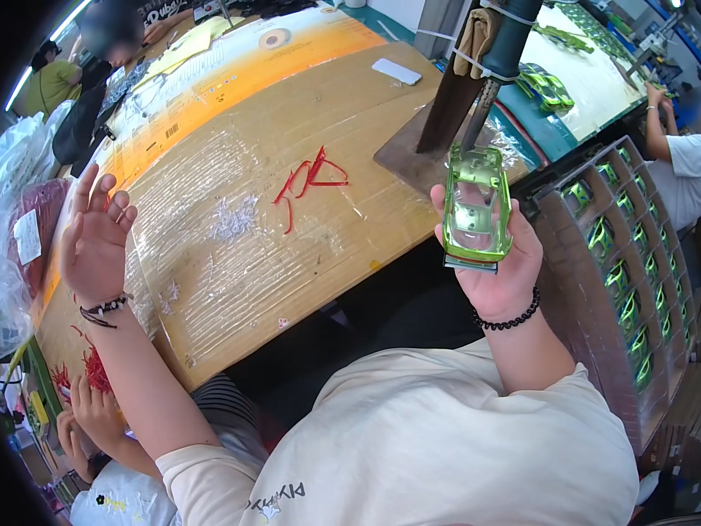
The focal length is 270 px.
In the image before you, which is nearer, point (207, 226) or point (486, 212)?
point (486, 212)

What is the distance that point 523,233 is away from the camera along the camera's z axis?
0.190 meters

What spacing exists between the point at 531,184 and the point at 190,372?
2.065ft

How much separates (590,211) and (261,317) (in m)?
0.549

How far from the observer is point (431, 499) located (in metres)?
0.147

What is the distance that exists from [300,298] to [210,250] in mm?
125

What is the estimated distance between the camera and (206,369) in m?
0.272

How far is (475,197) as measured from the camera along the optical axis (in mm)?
249

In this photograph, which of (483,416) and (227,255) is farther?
(227,255)

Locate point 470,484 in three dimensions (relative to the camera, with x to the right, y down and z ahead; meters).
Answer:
(0.089, 0.179, 0.146)

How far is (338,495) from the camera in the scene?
6.61 inches

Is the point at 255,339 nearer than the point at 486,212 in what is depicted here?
No

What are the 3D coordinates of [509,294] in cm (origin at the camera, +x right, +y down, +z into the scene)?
(14.6, 2.9, 21.7)

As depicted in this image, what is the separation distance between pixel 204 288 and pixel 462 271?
0.284 meters

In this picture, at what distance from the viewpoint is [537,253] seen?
199 mm

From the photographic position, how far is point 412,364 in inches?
14.44

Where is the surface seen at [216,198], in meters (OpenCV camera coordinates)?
(-0.168, -0.080, 0.299)

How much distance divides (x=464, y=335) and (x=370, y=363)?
0.542 ft

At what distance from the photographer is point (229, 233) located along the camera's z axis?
0.291 m

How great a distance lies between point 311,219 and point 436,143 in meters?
0.171

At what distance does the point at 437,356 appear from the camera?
38.0 centimetres
